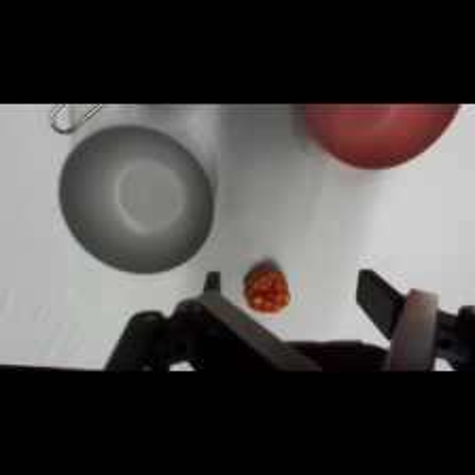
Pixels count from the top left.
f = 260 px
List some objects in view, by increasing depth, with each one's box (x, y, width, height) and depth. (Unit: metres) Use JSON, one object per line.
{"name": "metal wire utensil", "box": [49, 104, 57, 32], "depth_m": 0.279}
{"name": "red bowl", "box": [303, 104, 157, 66], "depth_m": 0.337}
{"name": "orange patterned ball", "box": [244, 267, 47, 47], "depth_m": 0.349}
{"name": "gray bowl", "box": [59, 127, 155, 147], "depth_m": 0.351}

